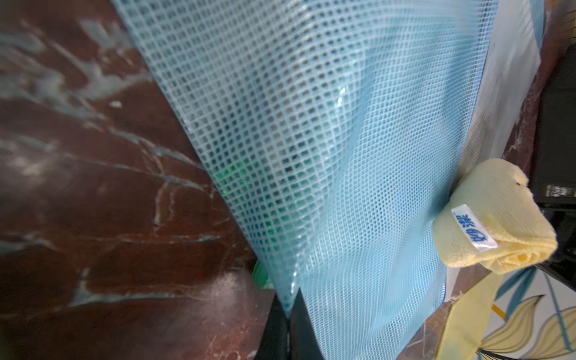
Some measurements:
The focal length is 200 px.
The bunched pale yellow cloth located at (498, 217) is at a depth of 14.8 centimetres.
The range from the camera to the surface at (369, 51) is 7.0 centimetres.
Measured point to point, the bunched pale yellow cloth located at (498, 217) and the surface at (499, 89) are 17.4 centimetres apart.
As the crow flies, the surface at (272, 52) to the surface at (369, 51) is 3.4 centimetres.
